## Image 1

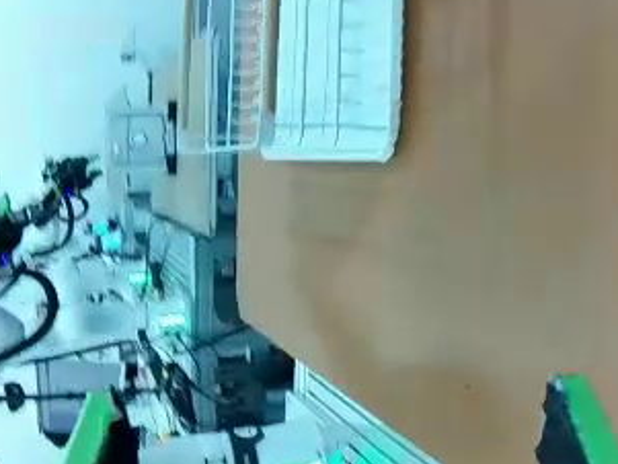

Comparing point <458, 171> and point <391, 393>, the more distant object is point <391, 393>.
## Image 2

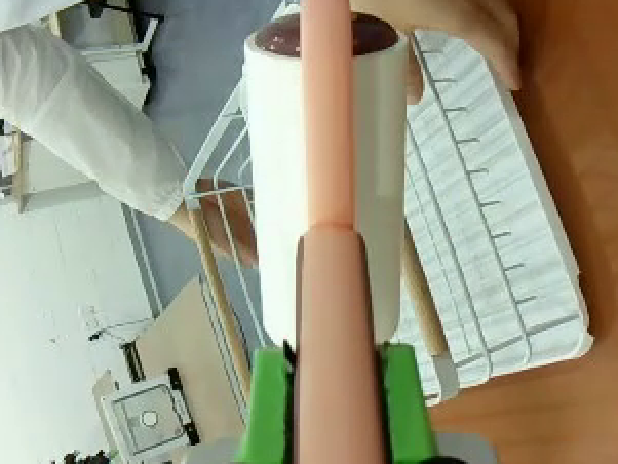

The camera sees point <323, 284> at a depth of 15 cm.
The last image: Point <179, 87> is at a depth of 426 cm.
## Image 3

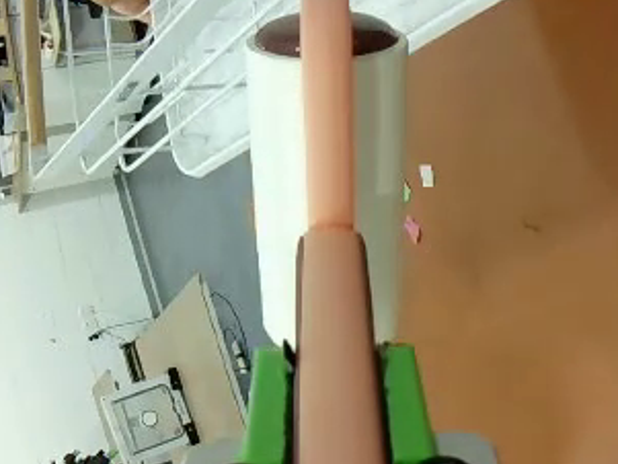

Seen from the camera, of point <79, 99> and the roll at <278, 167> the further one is point <79, 99>.
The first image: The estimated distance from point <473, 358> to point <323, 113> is 26 cm.
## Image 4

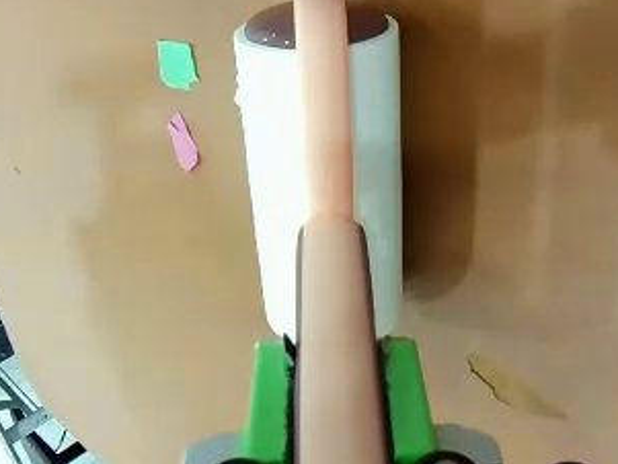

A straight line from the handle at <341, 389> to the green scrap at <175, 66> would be 21 cm long.
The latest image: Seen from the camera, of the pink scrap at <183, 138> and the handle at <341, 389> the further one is the pink scrap.
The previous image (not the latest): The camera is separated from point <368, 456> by 12 cm.
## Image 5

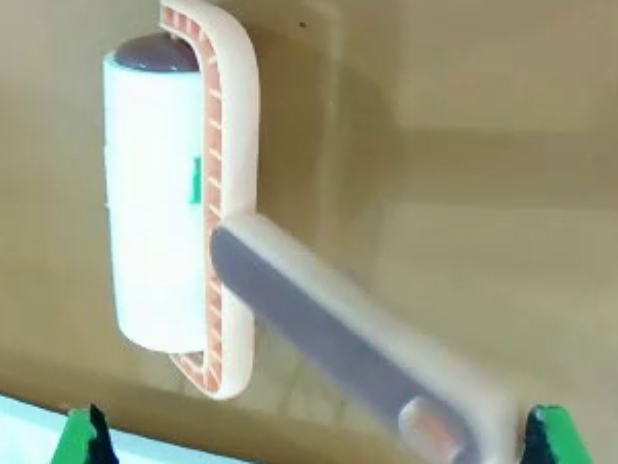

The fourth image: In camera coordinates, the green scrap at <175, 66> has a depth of 30 cm.
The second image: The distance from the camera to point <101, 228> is 551 cm.
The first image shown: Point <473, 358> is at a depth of 60 cm.
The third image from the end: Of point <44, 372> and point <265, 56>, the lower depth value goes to point <265, 56>.
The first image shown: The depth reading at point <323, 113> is 68 cm.
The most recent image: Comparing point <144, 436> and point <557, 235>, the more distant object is point <144, 436>.
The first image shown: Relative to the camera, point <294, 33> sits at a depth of 66 cm.
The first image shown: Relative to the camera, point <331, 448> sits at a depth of 109 cm.
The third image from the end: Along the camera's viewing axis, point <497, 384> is 63 cm out.
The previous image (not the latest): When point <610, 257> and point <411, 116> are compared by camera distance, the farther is point <411, 116>.
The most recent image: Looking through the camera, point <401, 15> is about 23 cm away.
